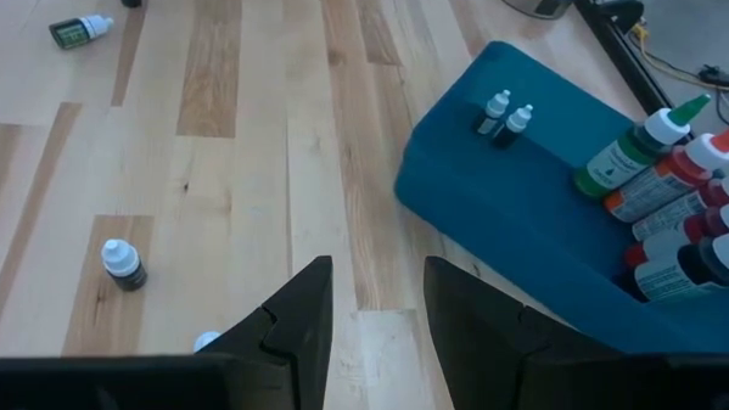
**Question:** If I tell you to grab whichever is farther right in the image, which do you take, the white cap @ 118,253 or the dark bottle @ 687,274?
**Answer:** the dark bottle

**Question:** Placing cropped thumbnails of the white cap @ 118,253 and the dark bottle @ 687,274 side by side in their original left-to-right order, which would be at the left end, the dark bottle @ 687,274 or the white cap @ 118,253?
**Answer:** the white cap

